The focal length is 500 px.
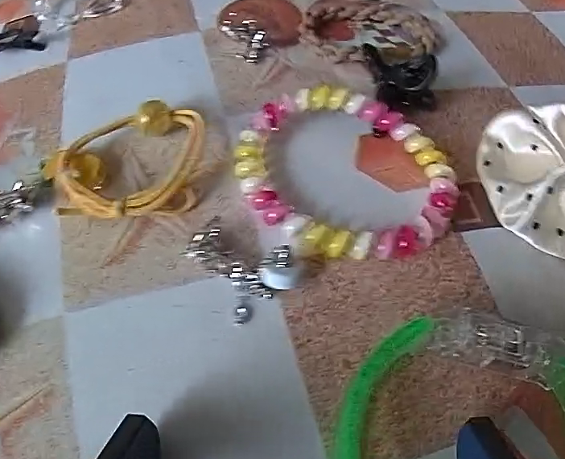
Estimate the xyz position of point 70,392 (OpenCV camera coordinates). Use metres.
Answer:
(-0.059, 0.043, 0.123)

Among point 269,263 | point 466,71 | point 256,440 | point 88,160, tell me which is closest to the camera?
point 256,440

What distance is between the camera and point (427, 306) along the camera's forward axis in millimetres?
141

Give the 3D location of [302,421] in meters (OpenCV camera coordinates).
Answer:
(0.005, 0.049, 0.121)

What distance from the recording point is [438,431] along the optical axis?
119 mm

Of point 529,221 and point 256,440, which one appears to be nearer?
point 256,440

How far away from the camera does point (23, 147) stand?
17.7 cm

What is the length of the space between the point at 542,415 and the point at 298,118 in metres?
0.133

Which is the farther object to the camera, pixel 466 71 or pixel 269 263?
pixel 466 71

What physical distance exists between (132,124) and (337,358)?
11.0cm

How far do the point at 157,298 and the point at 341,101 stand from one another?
0.090m

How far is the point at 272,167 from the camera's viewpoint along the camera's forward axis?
0.170m

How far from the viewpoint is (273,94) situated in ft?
0.634

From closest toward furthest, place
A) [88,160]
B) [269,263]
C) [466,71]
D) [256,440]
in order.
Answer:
[256,440]
[269,263]
[88,160]
[466,71]

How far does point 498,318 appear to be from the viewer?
13.5 centimetres

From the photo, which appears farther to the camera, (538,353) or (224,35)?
(224,35)

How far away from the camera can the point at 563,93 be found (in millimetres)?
206

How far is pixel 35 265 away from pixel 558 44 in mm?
271

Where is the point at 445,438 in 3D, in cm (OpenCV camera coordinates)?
(4.3, 5.5, 11.8)

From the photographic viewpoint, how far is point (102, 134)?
6.70 inches

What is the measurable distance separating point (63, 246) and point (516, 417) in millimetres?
148

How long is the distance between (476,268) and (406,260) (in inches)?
0.93

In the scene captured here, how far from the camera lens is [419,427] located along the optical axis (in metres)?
0.120
